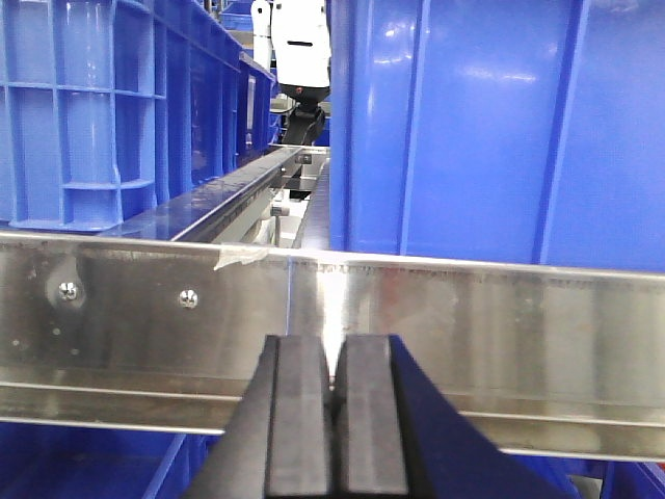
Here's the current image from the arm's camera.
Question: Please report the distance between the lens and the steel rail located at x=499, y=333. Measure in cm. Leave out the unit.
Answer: 24.4

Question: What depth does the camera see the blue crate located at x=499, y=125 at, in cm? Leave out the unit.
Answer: 24.9

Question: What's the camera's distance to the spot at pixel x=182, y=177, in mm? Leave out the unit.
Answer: 409

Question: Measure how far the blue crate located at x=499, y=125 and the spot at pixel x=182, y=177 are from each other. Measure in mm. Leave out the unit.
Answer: 257

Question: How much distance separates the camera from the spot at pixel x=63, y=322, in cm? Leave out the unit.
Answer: 24.1

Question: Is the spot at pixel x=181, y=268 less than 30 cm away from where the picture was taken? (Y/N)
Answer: Y

